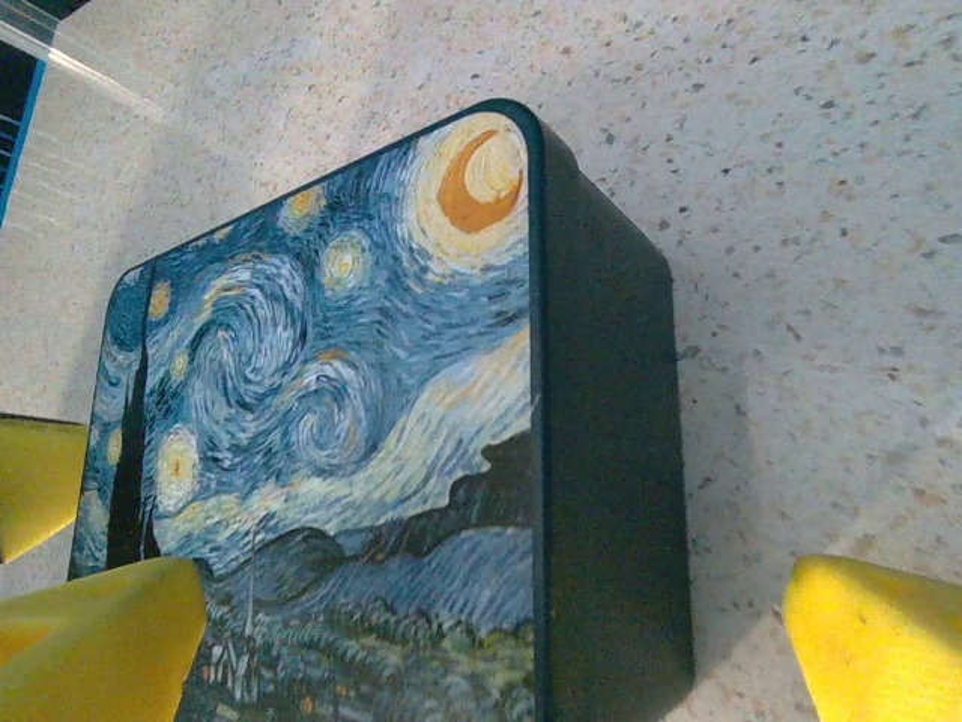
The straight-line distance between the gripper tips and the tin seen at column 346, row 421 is 5 cm.
